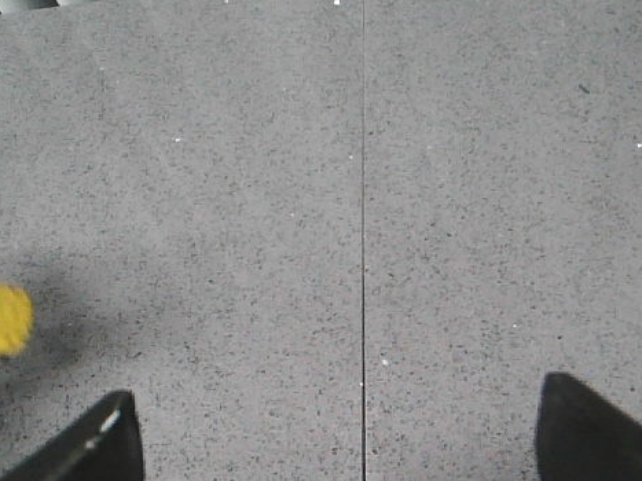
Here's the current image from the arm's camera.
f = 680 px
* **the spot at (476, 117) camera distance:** 0.515 metres
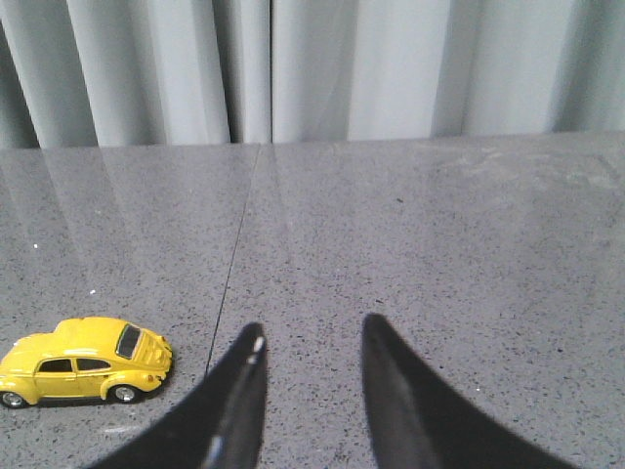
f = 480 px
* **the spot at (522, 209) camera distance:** 0.497 metres
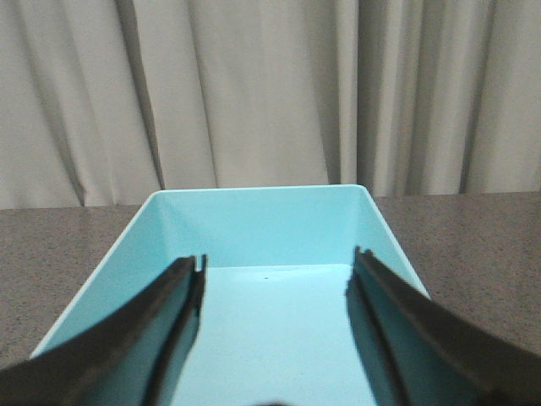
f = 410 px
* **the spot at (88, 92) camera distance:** 0.631 metres
